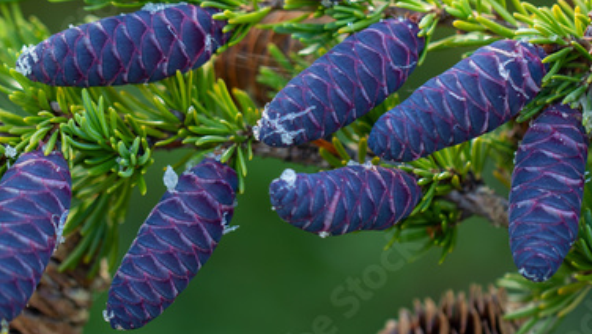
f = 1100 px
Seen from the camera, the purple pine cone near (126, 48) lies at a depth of 0.244 meters.
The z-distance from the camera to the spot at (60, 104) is 0.260 meters.
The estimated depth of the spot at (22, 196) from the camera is 0.235 meters.
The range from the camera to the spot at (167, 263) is 0.241 meters.
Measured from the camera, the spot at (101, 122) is 0.253 meters away.
